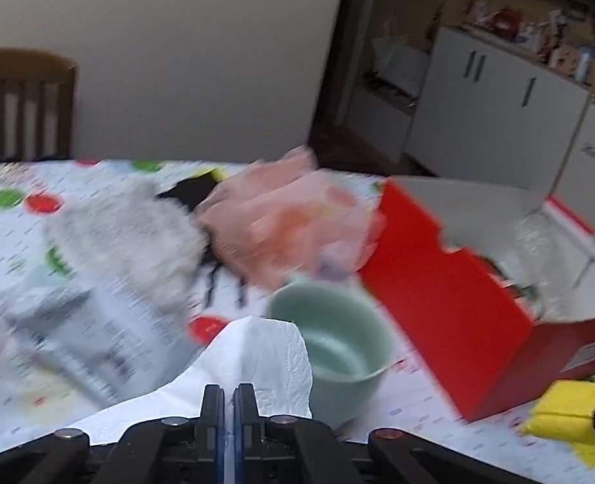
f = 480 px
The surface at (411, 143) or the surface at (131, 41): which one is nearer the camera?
The surface at (131, 41).

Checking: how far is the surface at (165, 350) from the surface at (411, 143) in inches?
104 in.

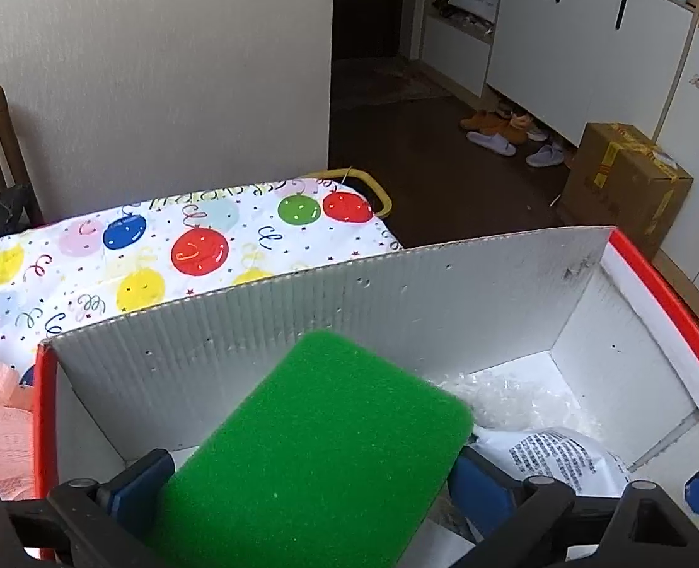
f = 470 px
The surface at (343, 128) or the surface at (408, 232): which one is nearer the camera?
The surface at (408, 232).

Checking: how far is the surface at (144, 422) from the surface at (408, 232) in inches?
56 in.

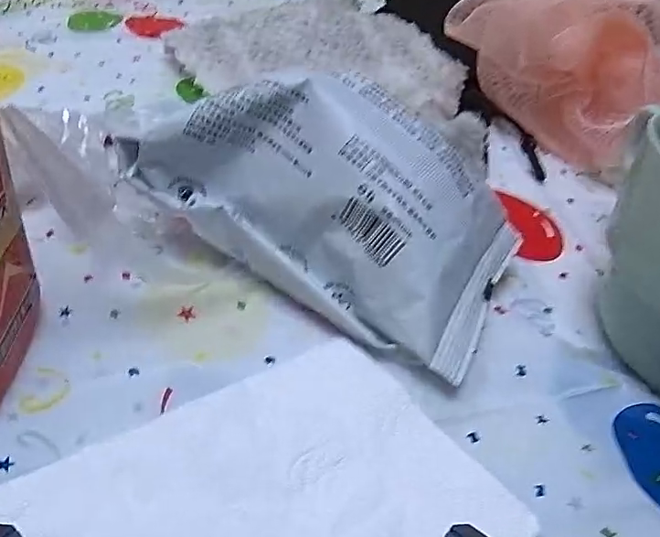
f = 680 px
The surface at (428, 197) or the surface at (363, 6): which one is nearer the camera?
The surface at (428, 197).

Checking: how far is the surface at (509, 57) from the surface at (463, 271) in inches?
6 in.

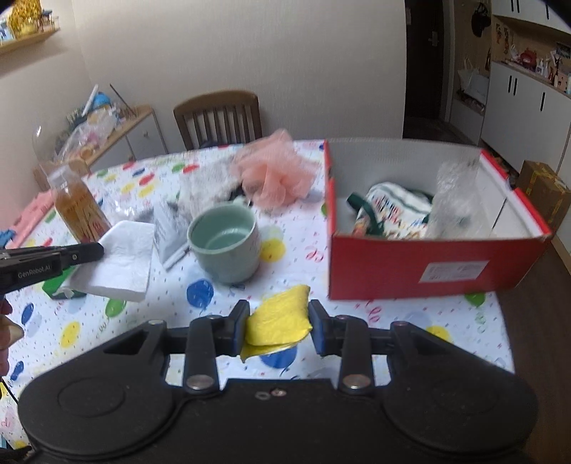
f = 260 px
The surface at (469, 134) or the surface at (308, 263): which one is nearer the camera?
The surface at (308, 263).

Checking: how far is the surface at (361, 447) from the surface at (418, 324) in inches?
11 in.

